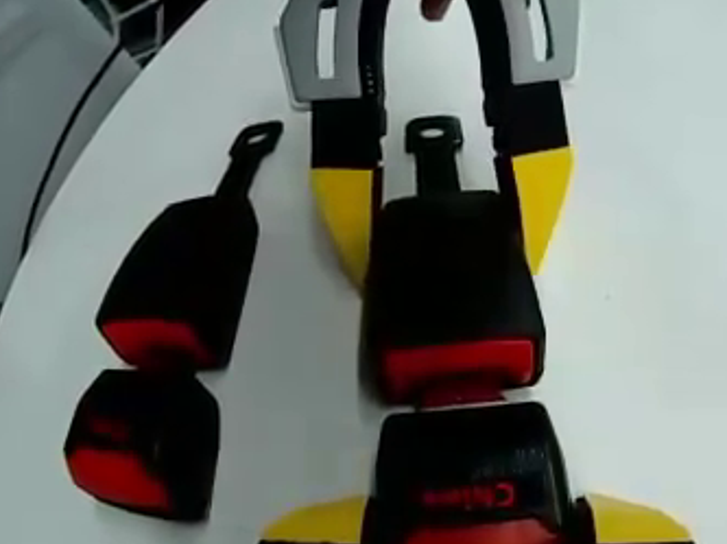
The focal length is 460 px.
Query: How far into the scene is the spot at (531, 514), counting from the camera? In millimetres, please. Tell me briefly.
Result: Measured from the camera, the spot at (531, 514) is 91 mm away.
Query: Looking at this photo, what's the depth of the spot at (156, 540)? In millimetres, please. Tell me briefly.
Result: The camera is separated from the spot at (156, 540) by 127 mm.
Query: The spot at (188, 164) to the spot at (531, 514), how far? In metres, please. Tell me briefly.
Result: Measured point to point, the spot at (188, 164) and the spot at (531, 514) are 0.248 m apart.
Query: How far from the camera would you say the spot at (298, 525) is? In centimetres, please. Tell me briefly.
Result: The camera sees the spot at (298, 525) at a depth of 8.8 cm.
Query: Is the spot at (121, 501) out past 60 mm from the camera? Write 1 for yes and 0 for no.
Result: 1
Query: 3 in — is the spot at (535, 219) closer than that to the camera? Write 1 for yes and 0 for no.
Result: 0
